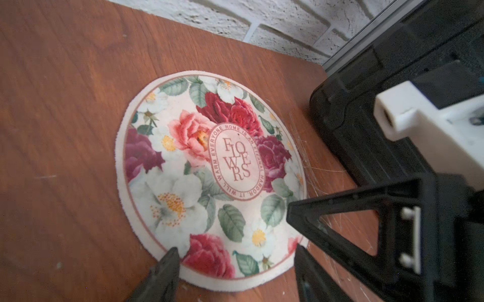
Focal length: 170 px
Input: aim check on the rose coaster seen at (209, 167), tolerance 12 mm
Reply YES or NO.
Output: NO
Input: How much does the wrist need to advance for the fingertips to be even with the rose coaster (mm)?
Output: 55 mm
